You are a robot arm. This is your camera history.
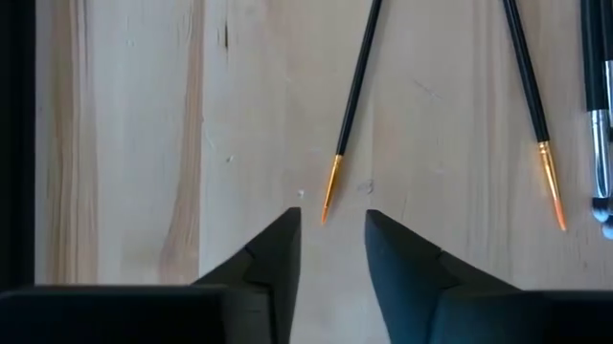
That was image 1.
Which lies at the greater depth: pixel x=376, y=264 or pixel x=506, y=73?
pixel x=506, y=73

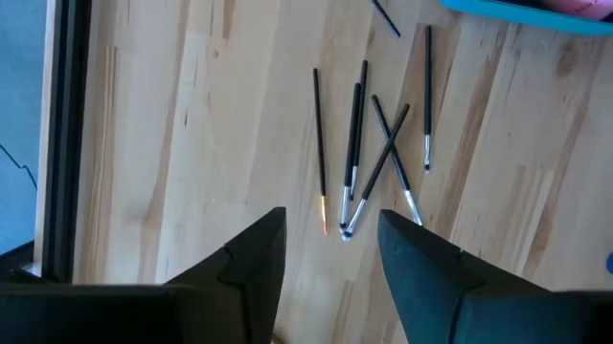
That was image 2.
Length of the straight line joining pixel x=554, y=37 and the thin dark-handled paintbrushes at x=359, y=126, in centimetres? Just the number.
20.5

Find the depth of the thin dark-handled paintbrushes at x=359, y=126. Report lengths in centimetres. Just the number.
31.3

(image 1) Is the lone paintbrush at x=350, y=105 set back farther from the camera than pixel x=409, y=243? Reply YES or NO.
YES

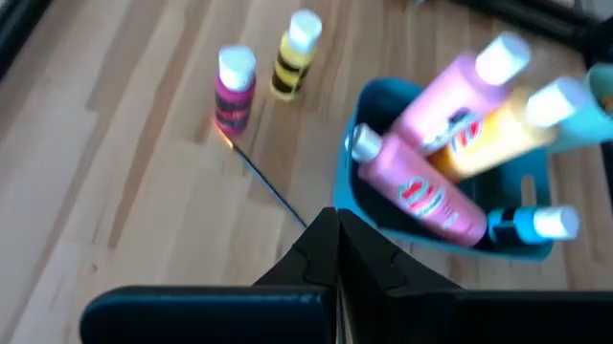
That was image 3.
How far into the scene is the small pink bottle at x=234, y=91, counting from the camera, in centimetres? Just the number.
24.8

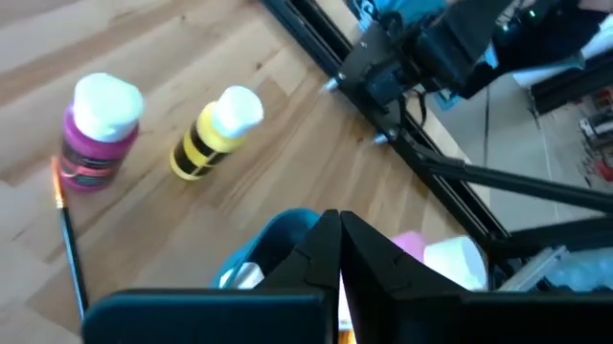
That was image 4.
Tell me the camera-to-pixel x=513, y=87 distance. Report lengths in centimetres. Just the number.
466.2

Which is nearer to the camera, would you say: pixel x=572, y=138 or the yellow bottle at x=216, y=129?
yellow bottle at x=216, y=129

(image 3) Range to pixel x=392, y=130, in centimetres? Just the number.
30.4

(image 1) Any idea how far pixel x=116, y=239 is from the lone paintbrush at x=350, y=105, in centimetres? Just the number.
14.2

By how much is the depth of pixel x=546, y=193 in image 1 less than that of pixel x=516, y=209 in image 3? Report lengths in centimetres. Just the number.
14.2

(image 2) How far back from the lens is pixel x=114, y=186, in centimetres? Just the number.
33.2

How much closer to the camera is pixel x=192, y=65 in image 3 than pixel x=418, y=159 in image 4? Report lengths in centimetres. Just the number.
14.4

